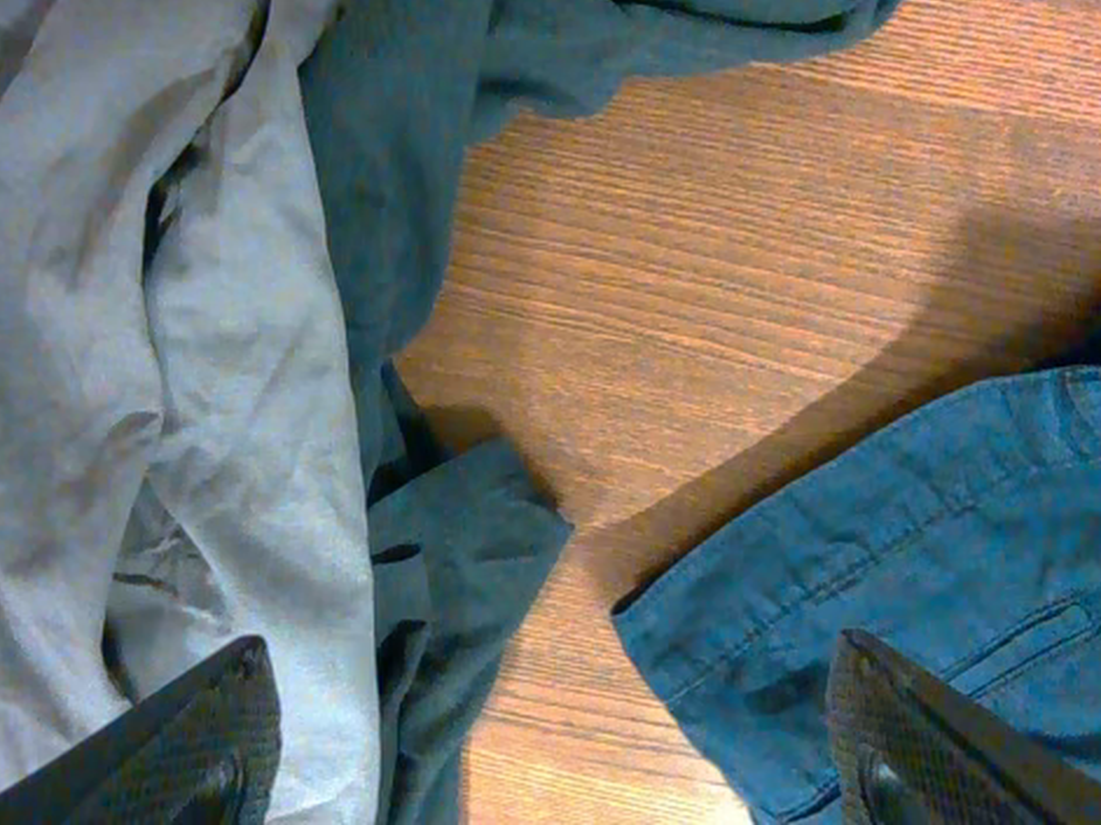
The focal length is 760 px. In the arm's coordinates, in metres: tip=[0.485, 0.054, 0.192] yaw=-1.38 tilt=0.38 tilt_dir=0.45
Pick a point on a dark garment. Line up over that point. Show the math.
Dark garment: pixel (440, 54)
Spot straight below the gripper: (609, 447)
Offset right in the picture ≈ -0.047 m
Offset up in the picture ≈ 0.121 m
Picture right, in the arm's axes = (cos(yaw), sin(yaw)) = (cos(-1.38), sin(-1.38)) = (0.190, -0.982)
Picture up, in the arm's axes = (-sin(yaw), cos(yaw)) = (0.982, 0.190)
Move = offset right × picture right + offset up × picture up = -0.047 × (0.190, -0.982) + 0.121 × (0.982, 0.190) = (0.110, 0.069) m
Target = tip + move = (0.485, 0.054) + (0.110, 0.069) = (0.595, 0.123) m
Length of the move = √(0.110² + 0.069²) = 0.130 m
Already lined up (within 0.02 m)? 0.130 ≥ 0.02, so no
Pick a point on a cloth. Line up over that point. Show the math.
Cloth: pixel (1053, 534)
Spot straight below the gripper: (609, 447)
Offset right in the picture ≈ 0.162 m
Offset up in the picture ≈ -0.028 m
Picture right, in the arm's axes = (cos(yaw), sin(yaw)) = (cos(-1.38), sin(-1.38)) = (0.190, -0.982)
Picture up, in the arm's axes = (-sin(yaw), cos(yaw)) = (0.982, 0.190)
Move = offset right × picture right + offset up × picture up = 0.162 × (0.190, -0.982) + (-0.028) × (0.982, 0.190) = (0.003, -0.164) m
Target = tip + move = (0.485, 0.054) + (0.003, -0.164) = (0.488, -0.110) m
Length of the move = √(0.003² + (-0.164)²) = 0.164 m
Already lined up (within 0.02 m)? 0.164 ≥ 0.02, so no
